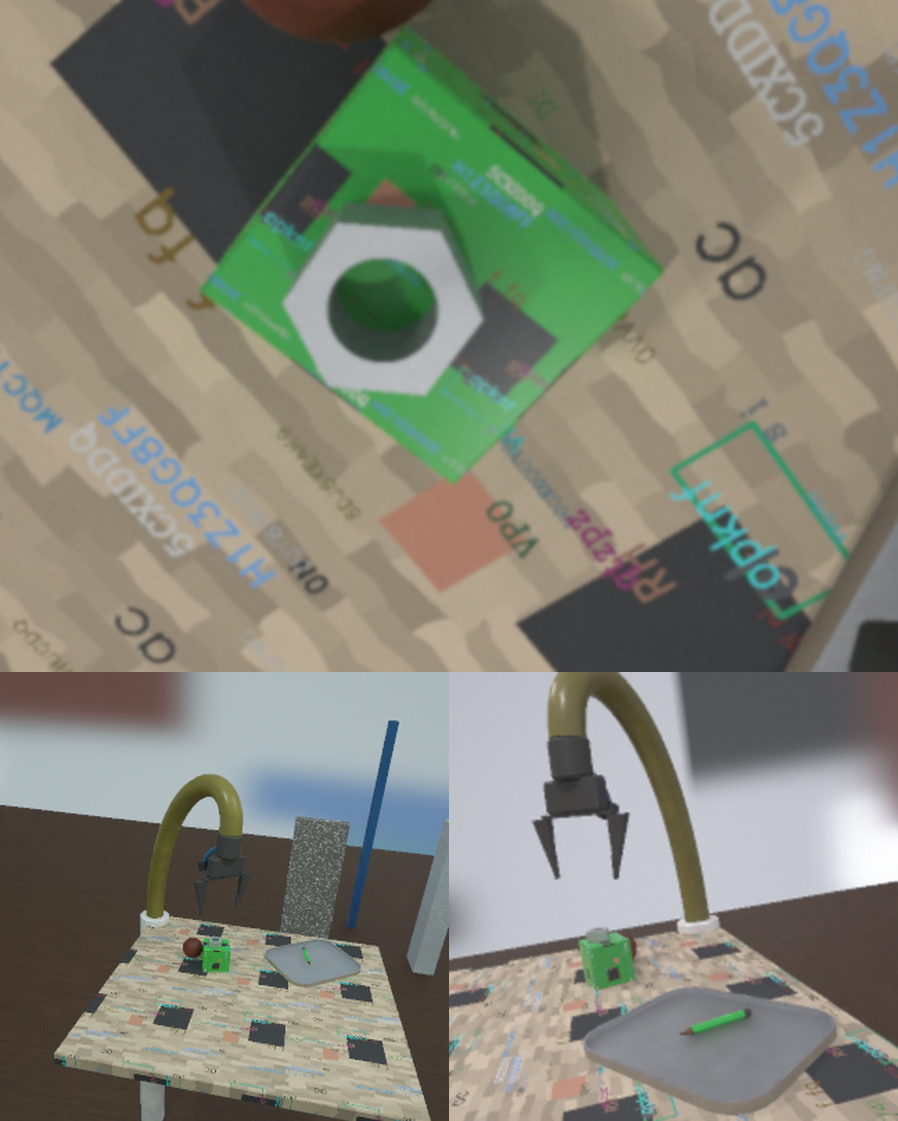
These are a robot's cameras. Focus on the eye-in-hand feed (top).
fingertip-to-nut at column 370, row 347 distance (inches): 3.5
